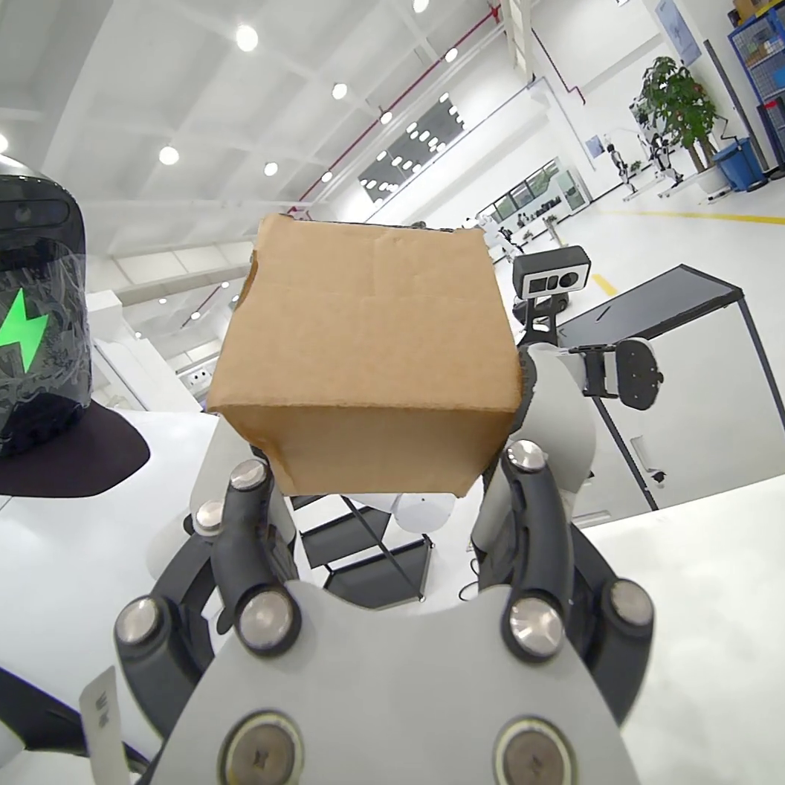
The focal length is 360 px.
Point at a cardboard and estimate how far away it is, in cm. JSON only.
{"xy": [369, 363], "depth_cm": 9.5}
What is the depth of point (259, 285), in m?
0.106
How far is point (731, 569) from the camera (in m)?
0.505
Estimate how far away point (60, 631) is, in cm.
21.4
